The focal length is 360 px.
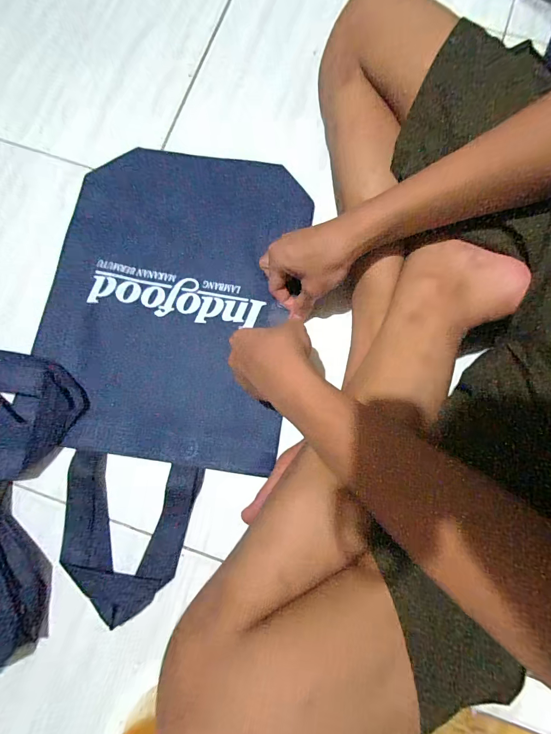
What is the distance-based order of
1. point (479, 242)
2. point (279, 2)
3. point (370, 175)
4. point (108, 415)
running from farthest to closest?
point (279, 2), point (108, 415), point (370, 175), point (479, 242)

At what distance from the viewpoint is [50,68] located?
579 mm

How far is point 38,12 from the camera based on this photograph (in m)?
0.57

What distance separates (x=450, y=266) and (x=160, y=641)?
0.47m

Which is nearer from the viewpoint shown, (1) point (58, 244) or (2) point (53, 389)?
(2) point (53, 389)

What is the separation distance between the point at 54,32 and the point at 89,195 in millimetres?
341

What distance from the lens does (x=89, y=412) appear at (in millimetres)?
417

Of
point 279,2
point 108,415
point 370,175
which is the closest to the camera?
point 370,175

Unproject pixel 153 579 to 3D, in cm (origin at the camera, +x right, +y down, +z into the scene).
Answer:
(-13.1, 22.9, 38.7)

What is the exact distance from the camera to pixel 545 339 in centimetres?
31.9

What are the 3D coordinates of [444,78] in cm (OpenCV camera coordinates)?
(16.7, -28.5, 35.7)

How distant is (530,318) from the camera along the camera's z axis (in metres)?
0.33

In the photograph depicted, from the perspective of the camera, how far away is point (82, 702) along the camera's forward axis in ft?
1.33

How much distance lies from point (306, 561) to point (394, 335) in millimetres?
214

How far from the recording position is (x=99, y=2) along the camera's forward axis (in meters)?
0.55

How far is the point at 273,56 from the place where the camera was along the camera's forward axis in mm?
518

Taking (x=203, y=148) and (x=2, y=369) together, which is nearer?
(x=2, y=369)

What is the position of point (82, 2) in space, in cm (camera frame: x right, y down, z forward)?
(-29.9, -56.5, 55.9)

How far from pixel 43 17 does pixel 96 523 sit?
76.5cm

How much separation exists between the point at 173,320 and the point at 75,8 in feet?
1.79

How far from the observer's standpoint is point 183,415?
0.42m

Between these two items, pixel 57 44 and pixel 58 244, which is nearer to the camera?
pixel 58 244

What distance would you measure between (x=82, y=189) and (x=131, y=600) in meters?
0.50
